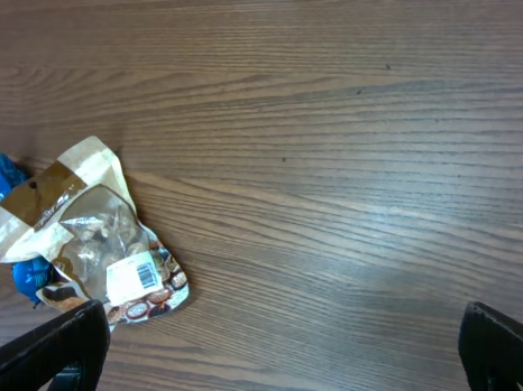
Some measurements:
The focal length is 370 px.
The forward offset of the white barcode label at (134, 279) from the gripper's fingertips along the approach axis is 20.8 centimetres.
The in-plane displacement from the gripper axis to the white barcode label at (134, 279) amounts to 14.3 centimetres to the left and 15.4 centimetres down.
